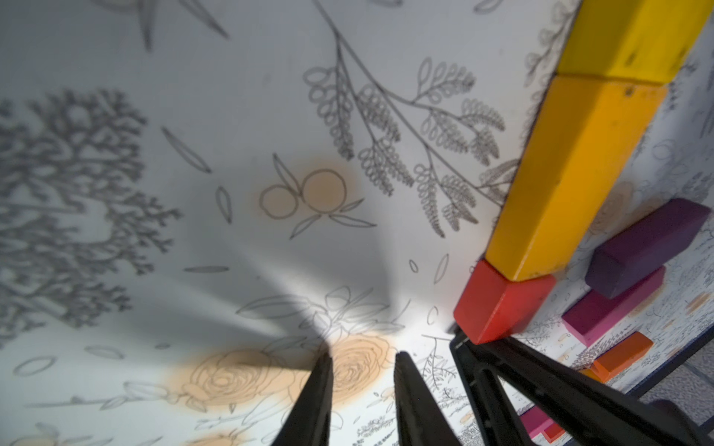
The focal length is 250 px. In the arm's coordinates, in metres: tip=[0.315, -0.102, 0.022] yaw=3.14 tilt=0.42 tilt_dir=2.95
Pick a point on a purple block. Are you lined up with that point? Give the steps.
Purple block: pixel (649, 247)
Where the gripper would land: (355, 351)
Error right in the picture ≈ 0.152 m
Error up in the picture ≈ 0.015 m
Picture right, in the arm's axes = (cos(yaw), sin(yaw)) = (cos(3.14), sin(3.14)) = (-1.000, 0.002)
Picture up, in the arm's axes = (-sin(yaw), cos(yaw)) = (-0.002, -1.000)
Move = error right · picture right + error up · picture up = 0.152 · (-1.000, 0.002) + 0.015 · (-0.002, -1.000) = (-0.152, -0.015) m
New position = tip + move = (0.315, -0.102) + (-0.152, -0.015) = (0.163, -0.117) m
Length of the move = √((-0.152)² + (-0.015)²) = 0.153 m
Lined up (within 0.02 m)? 0.153 ≥ 0.02, so no
